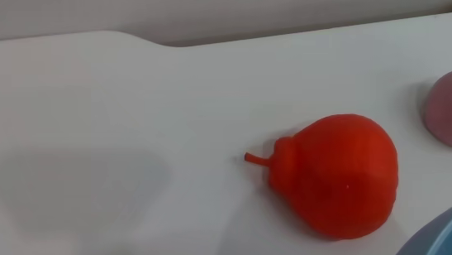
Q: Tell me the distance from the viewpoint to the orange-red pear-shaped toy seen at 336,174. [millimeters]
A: I'd estimate 318 mm.
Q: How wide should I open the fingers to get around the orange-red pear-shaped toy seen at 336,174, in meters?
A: 0.079 m or so.
